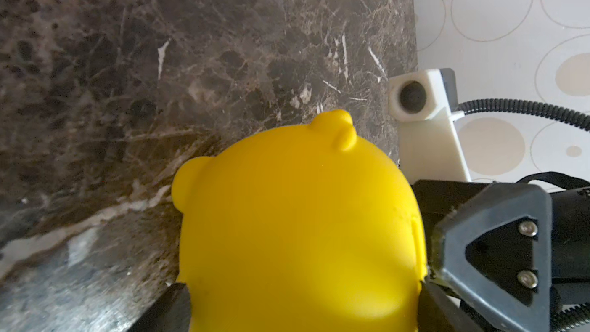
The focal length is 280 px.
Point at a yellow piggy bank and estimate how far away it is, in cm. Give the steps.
Location: (304, 248)
Endpoints: (180, 263), (424, 246)
Size in the image = sqrt((424 - 180)^2 + (263 - 246)^2) = 245 px
Real size: about 8.3 cm
Depth = focal length * real size / size in the image = 280 * 8.3 / 245 = 9.5 cm
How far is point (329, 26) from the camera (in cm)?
23.9
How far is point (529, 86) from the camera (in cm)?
44.0
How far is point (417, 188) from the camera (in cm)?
19.5
